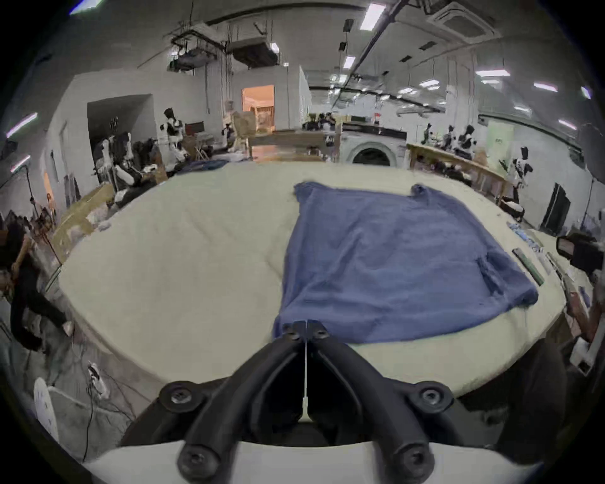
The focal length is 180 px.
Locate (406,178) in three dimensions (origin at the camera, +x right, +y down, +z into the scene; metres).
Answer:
(0.521, -0.325, 0.774)

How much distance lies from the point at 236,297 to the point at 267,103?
6.685m

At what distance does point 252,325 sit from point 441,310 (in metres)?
0.263

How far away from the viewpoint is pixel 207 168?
850 mm

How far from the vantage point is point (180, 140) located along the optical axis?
8.810 ft

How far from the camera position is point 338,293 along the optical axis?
0.761 feet

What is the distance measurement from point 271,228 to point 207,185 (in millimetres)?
453

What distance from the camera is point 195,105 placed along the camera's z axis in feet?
12.260

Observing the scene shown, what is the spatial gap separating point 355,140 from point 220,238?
4.510 ft

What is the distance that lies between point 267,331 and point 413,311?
19.3 centimetres

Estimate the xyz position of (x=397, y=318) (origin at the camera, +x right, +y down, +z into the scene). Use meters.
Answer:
(0.122, 0.097, 0.198)

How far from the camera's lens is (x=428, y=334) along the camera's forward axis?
0.175 m

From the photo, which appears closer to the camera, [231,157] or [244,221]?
[244,221]

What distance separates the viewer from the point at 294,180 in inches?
25.65

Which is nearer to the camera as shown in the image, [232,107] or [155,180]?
[155,180]

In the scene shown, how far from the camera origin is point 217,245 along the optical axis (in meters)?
0.318

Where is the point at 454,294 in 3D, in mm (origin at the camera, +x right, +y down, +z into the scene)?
(250, 85, 218)

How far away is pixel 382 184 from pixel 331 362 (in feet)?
2.343

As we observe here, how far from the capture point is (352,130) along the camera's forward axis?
4.021 ft

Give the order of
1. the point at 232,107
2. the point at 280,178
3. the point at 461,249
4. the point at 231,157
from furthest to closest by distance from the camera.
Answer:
the point at 232,107
the point at 231,157
the point at 280,178
the point at 461,249

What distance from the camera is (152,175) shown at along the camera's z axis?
6.654 ft

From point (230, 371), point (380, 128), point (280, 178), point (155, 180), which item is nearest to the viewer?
point (230, 371)

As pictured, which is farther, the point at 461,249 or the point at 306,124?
the point at 306,124
